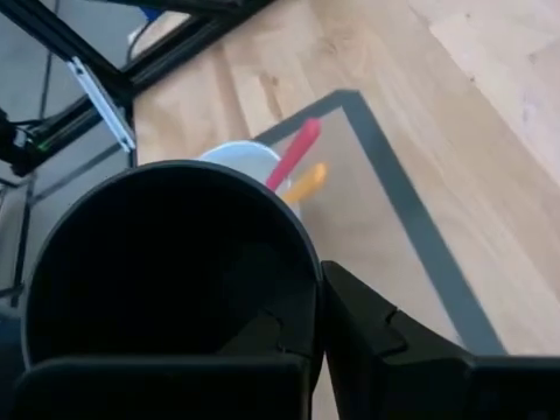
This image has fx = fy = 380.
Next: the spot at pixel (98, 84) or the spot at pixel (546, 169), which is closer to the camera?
spot at pixel (546, 169)
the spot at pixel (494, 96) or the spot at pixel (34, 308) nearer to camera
spot at pixel (34, 308)
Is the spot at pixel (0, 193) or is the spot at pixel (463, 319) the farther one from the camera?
spot at pixel (0, 193)
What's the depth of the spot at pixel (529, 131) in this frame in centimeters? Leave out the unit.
32.6
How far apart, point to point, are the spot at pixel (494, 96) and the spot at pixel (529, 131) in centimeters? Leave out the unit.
4.9
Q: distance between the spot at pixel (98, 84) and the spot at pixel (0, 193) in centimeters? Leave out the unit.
241.7
